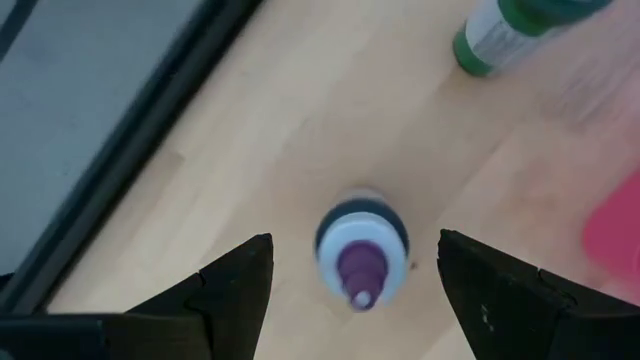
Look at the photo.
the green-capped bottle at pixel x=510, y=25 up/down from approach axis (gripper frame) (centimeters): up 7.1
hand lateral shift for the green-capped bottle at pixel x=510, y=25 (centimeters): right 6.5
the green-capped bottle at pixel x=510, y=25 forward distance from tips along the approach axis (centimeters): 4.7
